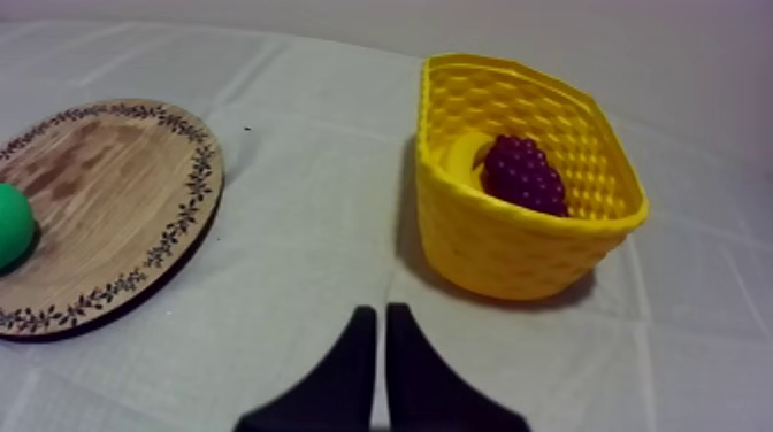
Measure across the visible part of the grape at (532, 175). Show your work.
Actual span ≈ 8.0 cm
Edge pixels: (483, 160), (563, 185)
Span in pixels = sqrt((563 - 483)^2 + (185 - 160)^2) = 84 px
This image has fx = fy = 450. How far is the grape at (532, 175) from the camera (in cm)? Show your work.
Depth = focal length * actual span / span in pixels = 450 * 8.0 / 84 = 42.9 cm
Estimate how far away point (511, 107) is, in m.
0.444
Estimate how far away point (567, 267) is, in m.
0.292
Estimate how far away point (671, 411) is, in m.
0.285
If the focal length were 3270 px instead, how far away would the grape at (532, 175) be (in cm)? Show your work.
Depth = focal length * actual span / span in pixels = 3270 * 8.0 / 84 = 311.4 cm
